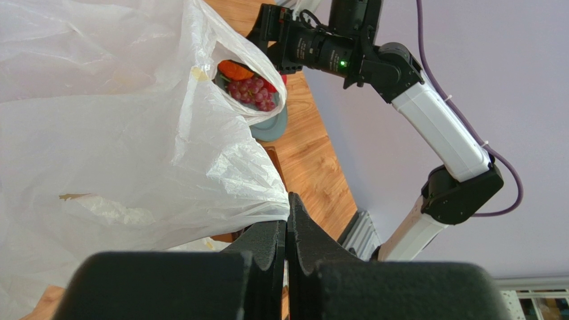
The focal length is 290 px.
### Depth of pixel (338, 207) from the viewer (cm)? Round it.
approximately 83cm

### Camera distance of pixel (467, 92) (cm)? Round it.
approximately 75cm

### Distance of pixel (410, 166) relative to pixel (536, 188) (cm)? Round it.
approximately 31cm

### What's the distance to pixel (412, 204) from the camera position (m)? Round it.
approximately 0.89m

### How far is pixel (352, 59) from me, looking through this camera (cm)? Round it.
approximately 41cm

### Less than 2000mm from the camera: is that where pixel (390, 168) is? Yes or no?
yes

